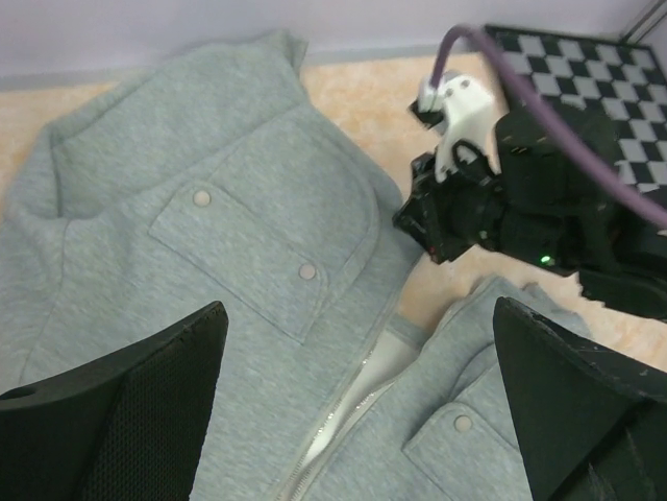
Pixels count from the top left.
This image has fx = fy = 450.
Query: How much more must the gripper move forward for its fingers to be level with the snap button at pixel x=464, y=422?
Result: 0.062 meters
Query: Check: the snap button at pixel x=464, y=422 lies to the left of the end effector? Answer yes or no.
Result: no
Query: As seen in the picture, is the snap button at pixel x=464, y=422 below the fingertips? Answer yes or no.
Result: yes
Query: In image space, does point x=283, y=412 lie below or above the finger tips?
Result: below
